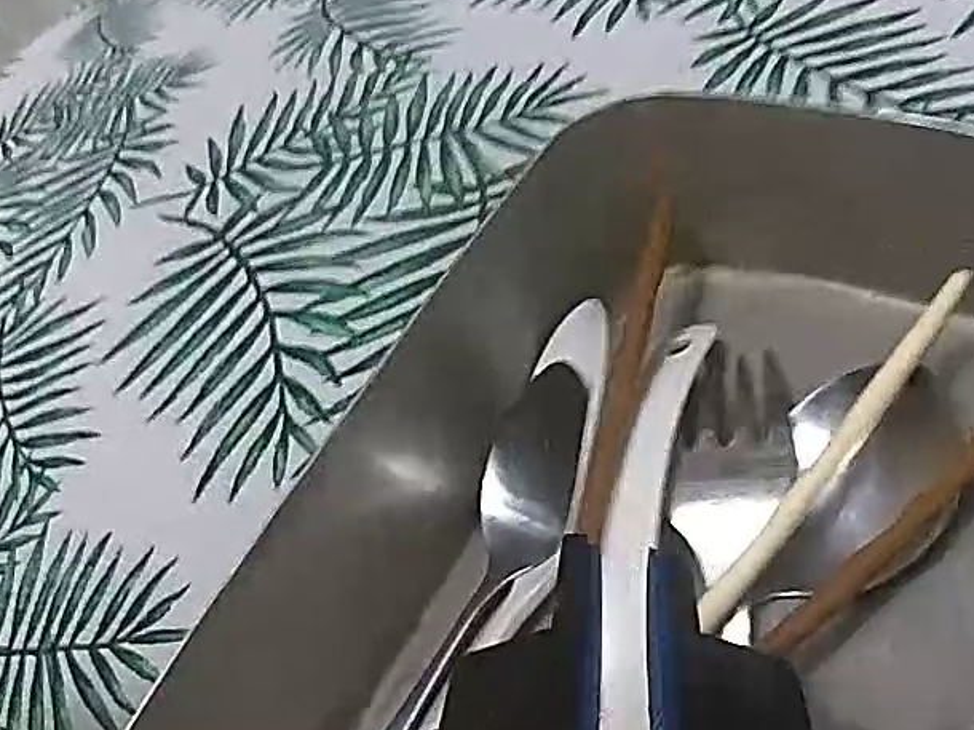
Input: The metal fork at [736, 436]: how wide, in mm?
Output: It's about 23 millimetres across.
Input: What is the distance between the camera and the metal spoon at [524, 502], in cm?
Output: The camera is 19.8 centimetres from the metal spoon at [524, 502].
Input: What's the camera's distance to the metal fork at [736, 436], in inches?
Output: I'd estimate 7.9 inches.
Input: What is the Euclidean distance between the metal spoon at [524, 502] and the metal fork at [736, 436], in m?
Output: ~0.045 metres
